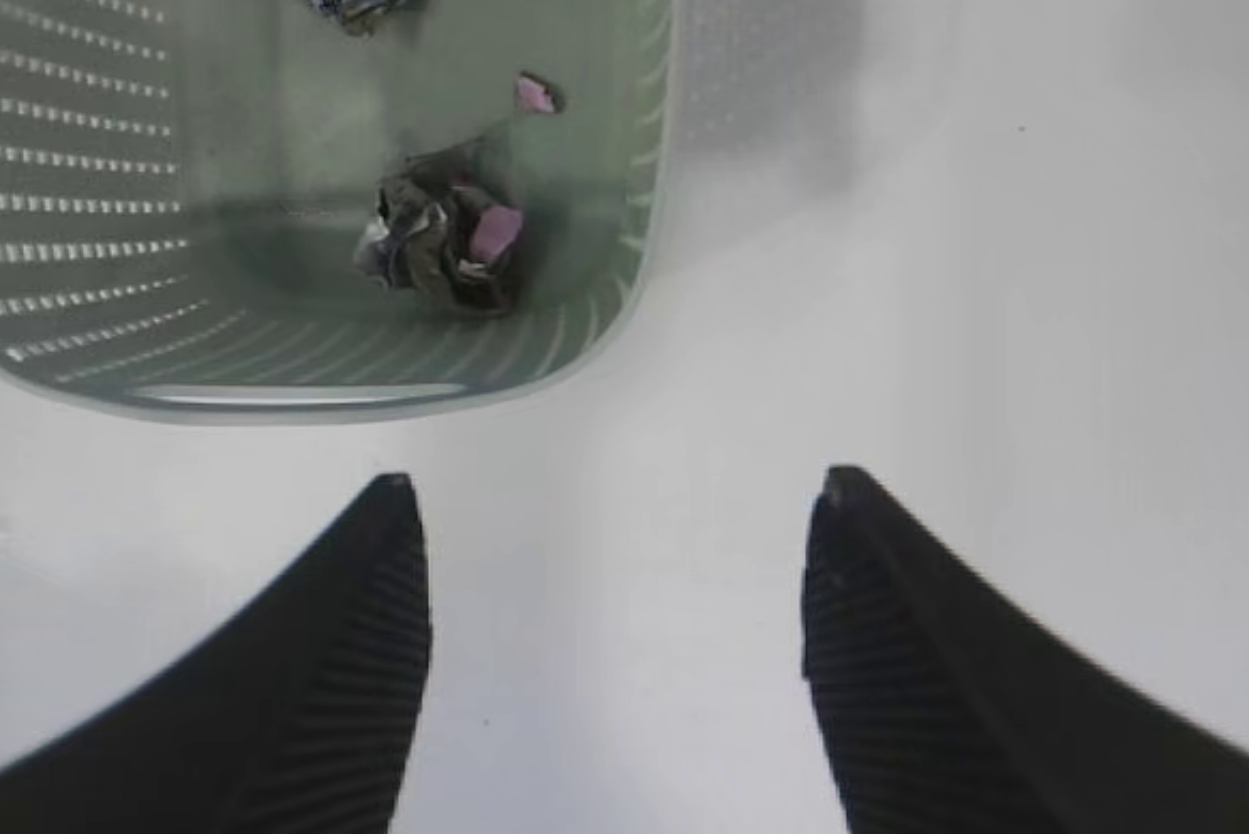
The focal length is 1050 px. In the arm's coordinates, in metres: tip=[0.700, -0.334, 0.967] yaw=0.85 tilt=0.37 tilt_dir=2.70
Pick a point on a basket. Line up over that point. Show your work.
Basket: at (645, 61)
Where the gripper would land: (661, 327)
Offset right in the image: about -0.004 m
Offset up in the image: about 0.073 m
Image right, in the arm's axes = (cos(yaw), sin(yaw)) = (cos(0.85), sin(0.85)) = (0.660, 0.751)
Image up, in the arm's axes = (-sin(yaw), cos(yaw)) = (-0.751, 0.660)
Move = offset right * image right + offset up * image up = -0.004 * (0.660, 0.751) + 0.073 * (-0.751, 0.660) = (-0.057, 0.045) m
Goal = tip + move = (0.700, -0.334) + (-0.057, 0.045) = (0.643, -0.289) m
Distance to move = sqrt((-0.057)^2 + 0.045^2) = 0.073 m
Lined up before moving (within 0.02 m)? 0.073 >= 0.02, so no
